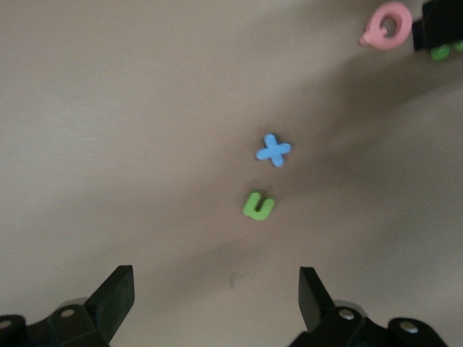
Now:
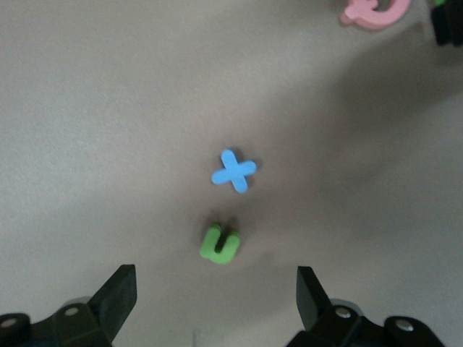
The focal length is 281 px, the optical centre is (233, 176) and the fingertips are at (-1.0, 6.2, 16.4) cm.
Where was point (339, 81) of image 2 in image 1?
[347, 80]
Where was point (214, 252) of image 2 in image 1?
[254, 211]
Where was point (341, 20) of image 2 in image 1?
[359, 42]
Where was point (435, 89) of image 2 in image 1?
[415, 89]
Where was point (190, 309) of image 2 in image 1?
[231, 256]
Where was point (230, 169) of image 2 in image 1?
[271, 148]
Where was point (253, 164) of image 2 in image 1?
[288, 145]
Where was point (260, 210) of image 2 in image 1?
[292, 179]
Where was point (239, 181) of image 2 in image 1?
[277, 158]
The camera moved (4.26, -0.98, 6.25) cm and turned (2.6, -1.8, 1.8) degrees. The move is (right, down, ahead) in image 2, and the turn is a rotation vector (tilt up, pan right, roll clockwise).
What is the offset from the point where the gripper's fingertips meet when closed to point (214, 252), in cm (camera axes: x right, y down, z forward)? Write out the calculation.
In image 1: (254, 211)
Lens distortion: small
With the camera's turn undone = (254, 211) rotated by (-2.6, 1.8, -1.8) degrees = (264, 223)
Parallax in x = 264 - 214 = 50 px
Pixels from centre = 264 - 233 = 31 px
Depth = (focal length * move right - pixels from centre * move ahead) / parallax = (281 * 4.26 - 31 * 6.25) / 50 = (1197.06 - 193.75) / 50 = 1003.31 / 50 = 20.1 cm
Right of the camera = (x - centre x) * depth / focal length = (214 - 233) * 20.1 / 281 = -1.4 cm
Down from the camera = (y - centre y) * depth / focal length = (252 - 176) * 20.1 / 281 = 5.4 cm
Offset = (right, down, depth) - fingertips = (-1.4, 5.4, 20.1) - (-1.0, 6.2, 16.4) = (-0.4, -0.8, 3.7) cm
Between the fingers? no
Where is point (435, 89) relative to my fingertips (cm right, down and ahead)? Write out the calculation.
In image 1: (415, 89)
Lens distortion: too large to triangulate
Estimated depth ≈ 17.6 cm
Right of the camera ≈ 12.8 cm
Down from the camera ≈ -5.5 cm
Offset = (right, down, depth) - fingertips = (12.8, -5.5, 17.6) - (-1.0, 6.2, 16.4) = (13.8, -11.7, 1.2) cm
Between the fingers? no
